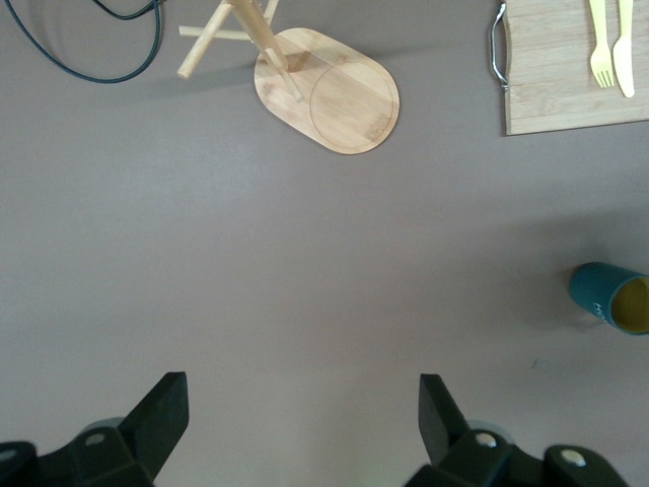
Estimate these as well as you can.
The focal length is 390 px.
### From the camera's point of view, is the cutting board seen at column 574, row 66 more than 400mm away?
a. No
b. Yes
b

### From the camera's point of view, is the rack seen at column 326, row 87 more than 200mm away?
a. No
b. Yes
b

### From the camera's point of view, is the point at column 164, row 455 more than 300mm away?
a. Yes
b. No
b

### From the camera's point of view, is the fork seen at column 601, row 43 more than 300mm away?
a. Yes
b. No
a

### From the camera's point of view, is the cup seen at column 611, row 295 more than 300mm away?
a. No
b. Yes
b

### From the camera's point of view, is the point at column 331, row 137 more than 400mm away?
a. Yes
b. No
a

